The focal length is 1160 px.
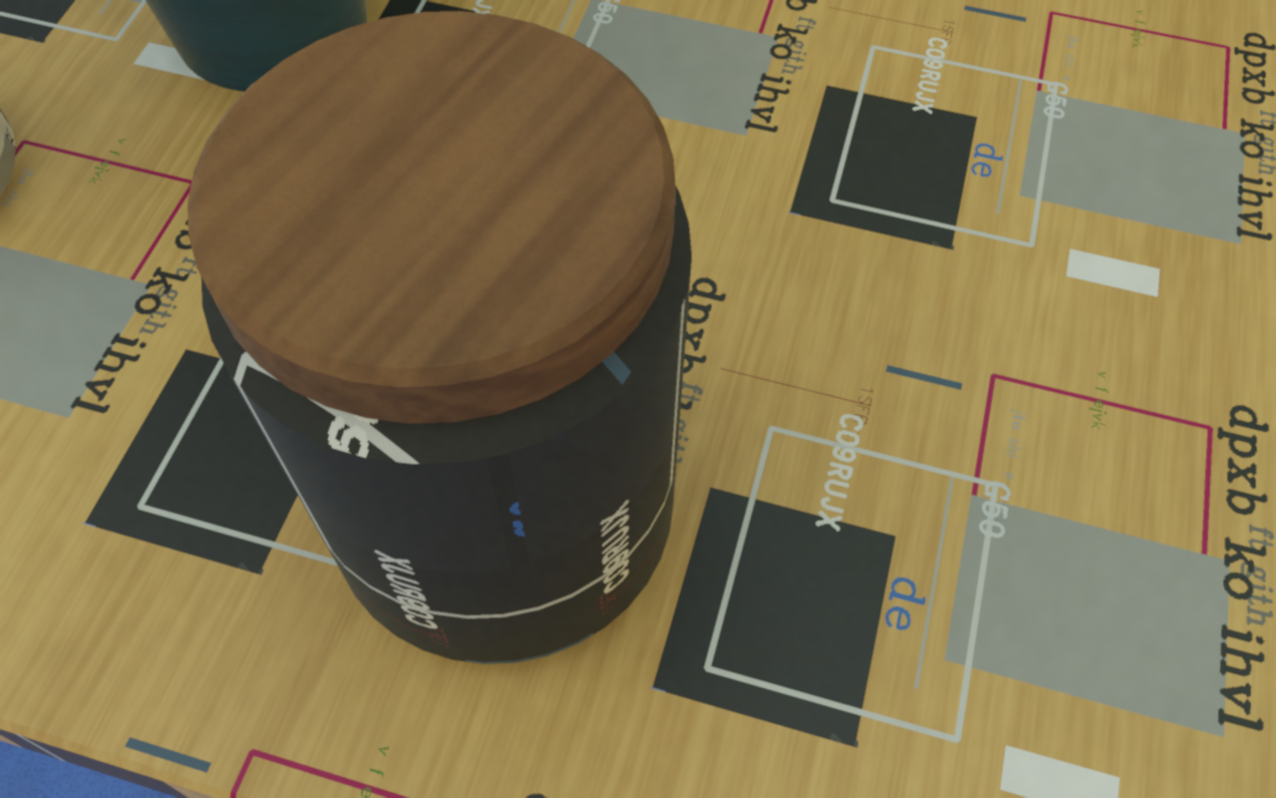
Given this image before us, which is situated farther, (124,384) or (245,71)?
(245,71)

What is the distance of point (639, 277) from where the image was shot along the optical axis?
18.2 cm

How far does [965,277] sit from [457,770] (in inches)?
7.74

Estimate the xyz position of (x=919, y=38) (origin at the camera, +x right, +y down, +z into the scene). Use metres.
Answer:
(0.094, -0.121, 0.390)

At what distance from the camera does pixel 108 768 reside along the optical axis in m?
0.279

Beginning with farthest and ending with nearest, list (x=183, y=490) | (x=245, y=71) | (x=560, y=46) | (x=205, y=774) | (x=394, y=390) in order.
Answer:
(x=245, y=71)
(x=183, y=490)
(x=205, y=774)
(x=560, y=46)
(x=394, y=390)

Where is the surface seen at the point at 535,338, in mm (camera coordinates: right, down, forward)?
(-15, -9, 174)

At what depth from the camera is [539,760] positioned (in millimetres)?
269

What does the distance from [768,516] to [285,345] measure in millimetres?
158

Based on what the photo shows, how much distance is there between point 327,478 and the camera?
0.659 ft

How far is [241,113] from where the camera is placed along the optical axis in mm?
197

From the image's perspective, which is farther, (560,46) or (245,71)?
(245,71)

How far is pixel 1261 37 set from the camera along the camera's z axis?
1.283ft

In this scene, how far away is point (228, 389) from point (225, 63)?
4.43 inches

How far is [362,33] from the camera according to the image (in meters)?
0.206

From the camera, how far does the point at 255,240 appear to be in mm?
183

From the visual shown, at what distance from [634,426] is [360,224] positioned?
0.193ft
